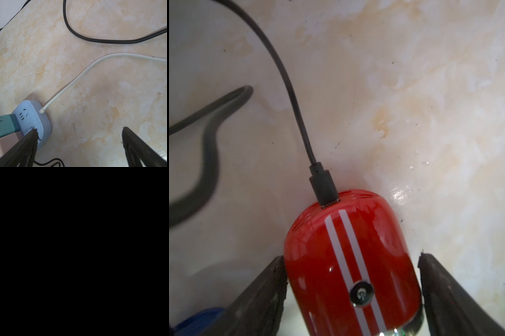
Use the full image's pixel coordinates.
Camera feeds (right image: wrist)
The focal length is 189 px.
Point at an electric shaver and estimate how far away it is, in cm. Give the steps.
Position in the image: (351, 263)
Edges: (294, 290), (407, 252)
Span in pixels = √((407 − 294)² + (290 − 252)²) = 119 px
Actual span ≈ 4.8 cm
Distance = focal length × actual span ÷ span in pixels = 189 × 4.8 ÷ 119 = 7.6 cm
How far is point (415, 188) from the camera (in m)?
0.115
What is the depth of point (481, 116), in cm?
12.0
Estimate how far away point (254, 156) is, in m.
0.096
